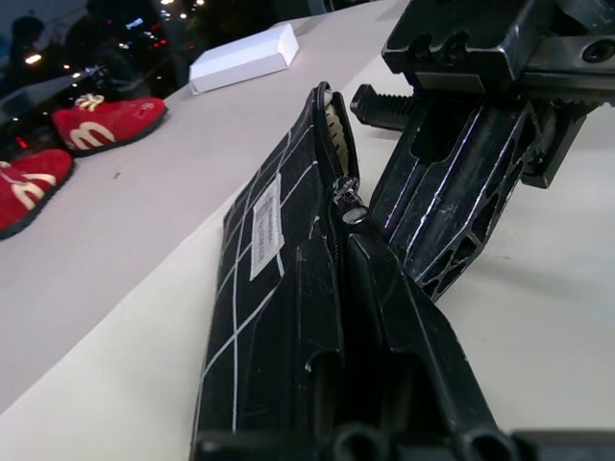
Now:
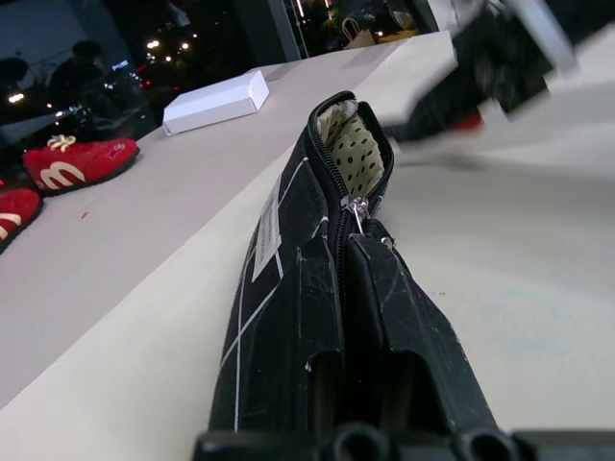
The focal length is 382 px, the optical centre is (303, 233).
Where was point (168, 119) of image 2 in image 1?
[195, 77]
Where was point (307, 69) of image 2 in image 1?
[336, 23]
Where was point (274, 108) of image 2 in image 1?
[304, 64]
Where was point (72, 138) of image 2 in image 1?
[100, 97]
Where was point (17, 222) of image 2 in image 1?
[52, 182]
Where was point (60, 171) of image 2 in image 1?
[89, 131]
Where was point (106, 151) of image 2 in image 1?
[134, 110]
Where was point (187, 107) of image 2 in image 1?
[214, 63]
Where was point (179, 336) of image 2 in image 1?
hidden
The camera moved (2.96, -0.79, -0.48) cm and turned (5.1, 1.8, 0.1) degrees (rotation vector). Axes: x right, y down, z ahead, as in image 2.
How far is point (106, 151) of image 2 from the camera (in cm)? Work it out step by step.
Same point in image 1: (134, 110)
Lens distortion: small
Without the rotation = (134, 110) rotated by (-5.1, -1.8, -0.1) degrees = (124, 145)
Shift in x = 124 − 106 = 18 px
Pixels from centre = 124 − 303 = -179 px
Depth = (focal length × move right − pixels from centre × move ahead) / shift = (382 × 2.96 − (-179) × (-0.48)) / 18 = (1130.72 − 85.92) / 18 = 1044.8 / 18 = 58.0 cm
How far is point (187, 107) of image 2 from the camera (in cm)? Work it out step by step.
Same point in image 1: (214, 63)
Lens distortion: small
Without the rotation = (214, 63) rotated by (-5.1, -1.8, -0.1) degrees = (204, 101)
Shift in x = 204 − 187 = 17 px
Pixels from centre = 204 − 303 = -99 px
Depth = (focal length × move right − pixels from centre × move ahead) / shift = (382 × 2.96 − (-99) × (-0.48)) / 17 = (1130.72 − 47.52) / 17 = 1083.2 / 17 = 63.7 cm
